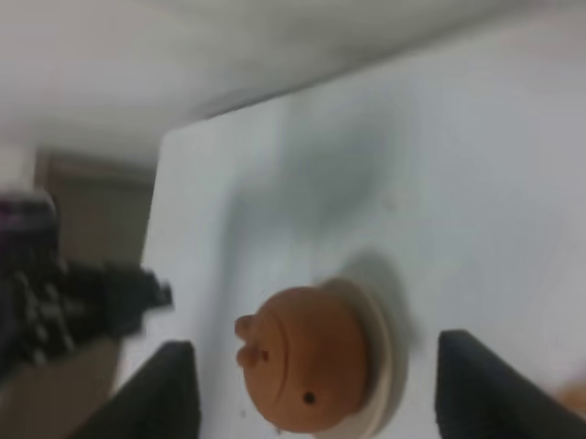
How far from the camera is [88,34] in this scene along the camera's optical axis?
0.523m

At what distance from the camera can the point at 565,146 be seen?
270 millimetres

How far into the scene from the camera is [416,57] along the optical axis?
1.273 feet

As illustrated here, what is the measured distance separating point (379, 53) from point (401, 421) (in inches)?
10.90

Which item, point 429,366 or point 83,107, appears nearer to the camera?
point 429,366

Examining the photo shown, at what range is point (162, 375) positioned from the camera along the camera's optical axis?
99mm

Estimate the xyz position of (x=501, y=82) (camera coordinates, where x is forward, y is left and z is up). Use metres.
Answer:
(0.313, -0.118, 0.079)

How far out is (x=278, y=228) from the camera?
0.526 meters

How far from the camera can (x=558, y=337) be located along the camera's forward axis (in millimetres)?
259

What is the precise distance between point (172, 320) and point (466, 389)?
69.8cm

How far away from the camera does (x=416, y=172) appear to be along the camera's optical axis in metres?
0.363

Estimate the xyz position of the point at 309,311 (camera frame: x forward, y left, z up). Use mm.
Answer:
(359, -12, -58)

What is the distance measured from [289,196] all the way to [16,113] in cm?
56.8

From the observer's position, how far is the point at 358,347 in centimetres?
35.1

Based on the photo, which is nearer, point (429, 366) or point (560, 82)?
point (560, 82)

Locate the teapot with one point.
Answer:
(302,358)

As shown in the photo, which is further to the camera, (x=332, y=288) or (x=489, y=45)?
(x=332, y=288)

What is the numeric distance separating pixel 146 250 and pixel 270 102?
45.9 cm
